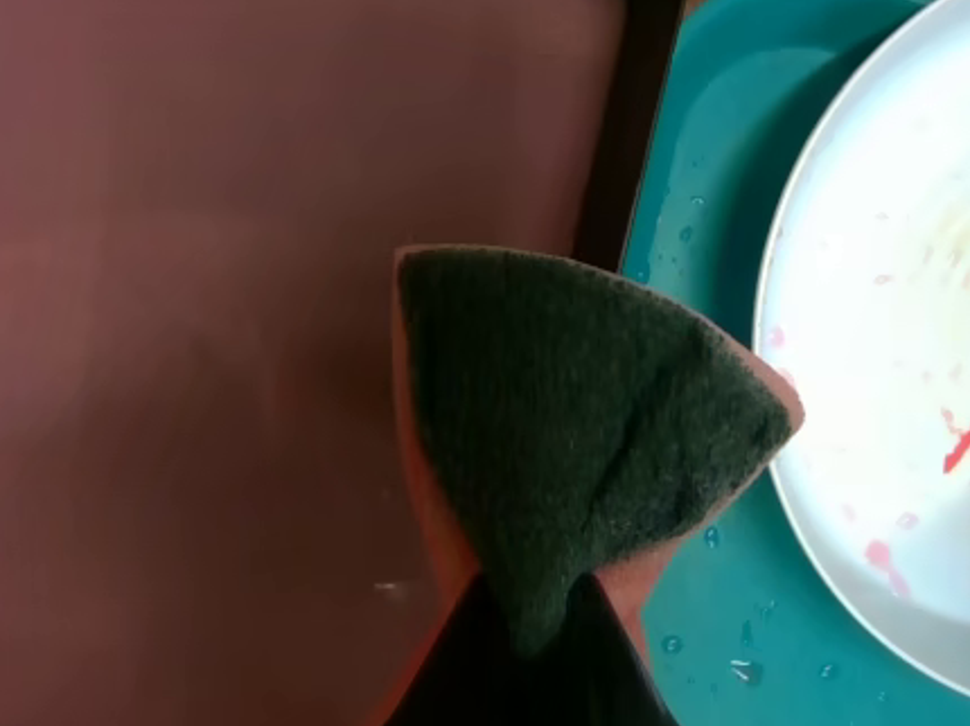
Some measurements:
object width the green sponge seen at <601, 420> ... 4.8 centimeters
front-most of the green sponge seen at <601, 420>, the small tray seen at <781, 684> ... The green sponge
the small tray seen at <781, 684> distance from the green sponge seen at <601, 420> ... 14.2 centimeters
